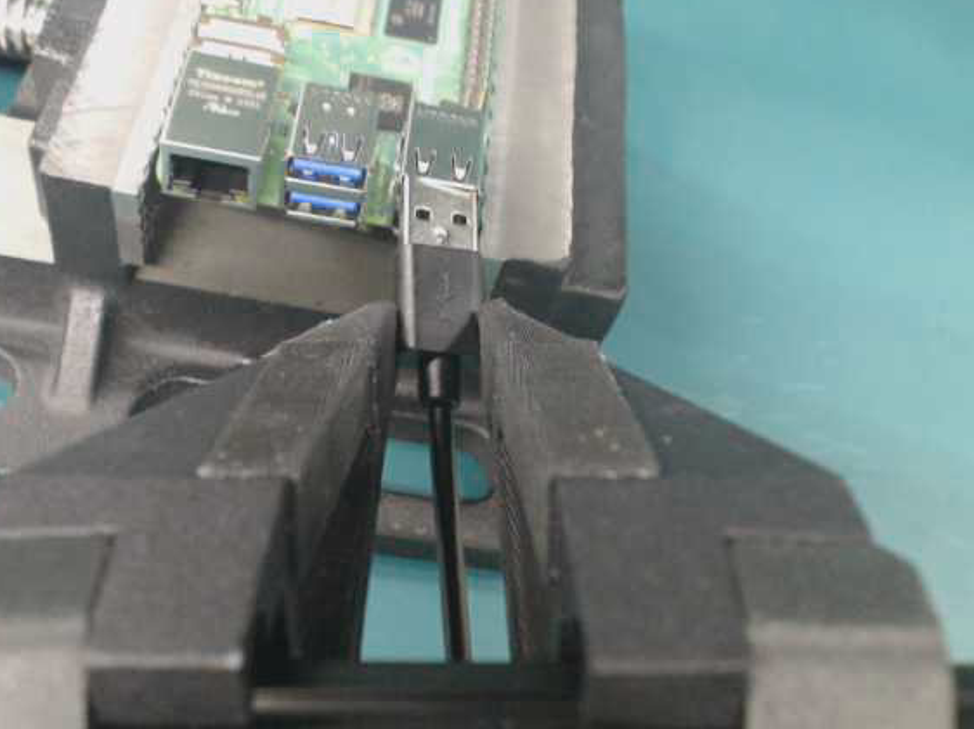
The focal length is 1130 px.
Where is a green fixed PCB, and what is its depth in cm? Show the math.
Pixel: (305, 44)
Edge pixels: (193, 46), (491, 73)
Span in the image = sqrt((491 - 193)^2 + (73 - 46)^2) = 299 px
Real span: about 6.0 cm
Distance = focal length * real span / span in the image = 1130 * 6.0 / 299 = 22.7 cm
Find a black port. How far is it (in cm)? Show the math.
Pixel: (217, 182)
Edge pixels: (173, 174), (248, 186)
Span in the image = sqrt((248 - 173)^2 + (186 - 174)^2) = 76 px
Real span: about 1.3 cm
Distance = focal length * real span / span in the image = 1130 * 1.3 / 76 = 19.3 cm
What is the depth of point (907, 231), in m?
0.320
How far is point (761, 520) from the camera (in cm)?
8.3
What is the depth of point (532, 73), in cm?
23.9
